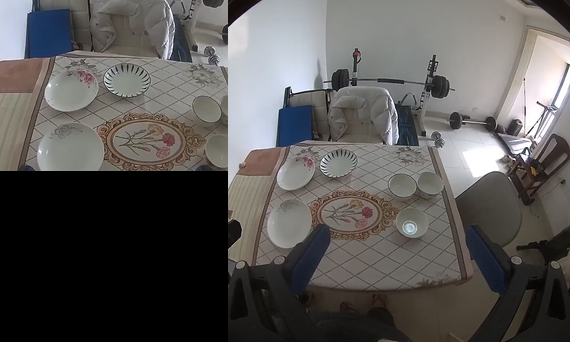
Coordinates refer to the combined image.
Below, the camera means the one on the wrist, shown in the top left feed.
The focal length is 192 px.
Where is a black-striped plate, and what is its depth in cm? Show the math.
Position in the image: (126, 80)
Opposite edges: (103, 80), (150, 80)
Size in the image = 150 - 103 = 47 px
Real size ≈ 18.8 cm
Depth = focal length · real size / size in the image = 192 · 18.8 / 47 = 76.8 cm
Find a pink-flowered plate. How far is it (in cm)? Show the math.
Position in the image: (71, 90)
Opposite edges: (44, 92), (98, 88)
Size in the image = √((98 - 44)² + (92 - 88)²) = 54 px
Real size ≈ 21.5 cm
Depth = focal length · real size / size in the image = 192 · 21.5 / 54 = 76.4 cm
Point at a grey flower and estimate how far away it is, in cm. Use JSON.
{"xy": [70, 154], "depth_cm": 58.5}
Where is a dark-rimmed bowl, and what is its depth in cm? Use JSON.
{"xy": [206, 108], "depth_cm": 63.8}
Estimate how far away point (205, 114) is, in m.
0.63
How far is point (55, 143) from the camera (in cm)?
59.5
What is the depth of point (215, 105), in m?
0.63
